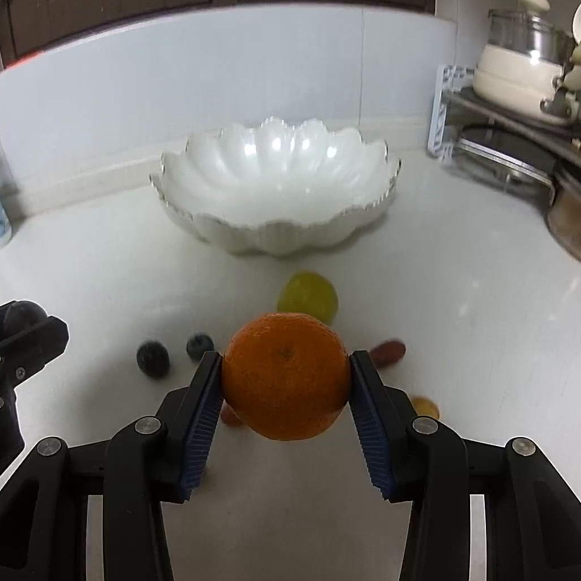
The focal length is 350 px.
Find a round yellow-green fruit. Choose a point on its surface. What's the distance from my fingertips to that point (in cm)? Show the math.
Where the fingertips would meet: pixel (288, 362), depth ≈ 12.9 cm
Round yellow-green fruit: pixel (309, 299), depth ≈ 25.8 cm
Forward = object depth − fingertip depth = 25.8 − 12.9 = 12.9 cm
Right of the fingertips ≈ 1.6 cm
Down from the fingertips ≈ -1.2 cm
Straight-line distance = √(forward² + right² + down²) = √(12.9² + 1.6² + (-1.2)²) = 13.1 cm
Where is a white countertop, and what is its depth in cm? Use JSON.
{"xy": [478, 358], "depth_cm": 24.9}
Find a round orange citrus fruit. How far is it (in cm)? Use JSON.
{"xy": [287, 375], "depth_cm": 9.9}
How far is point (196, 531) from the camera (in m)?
0.16
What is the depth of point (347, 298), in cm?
30.9
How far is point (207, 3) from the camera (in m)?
0.41
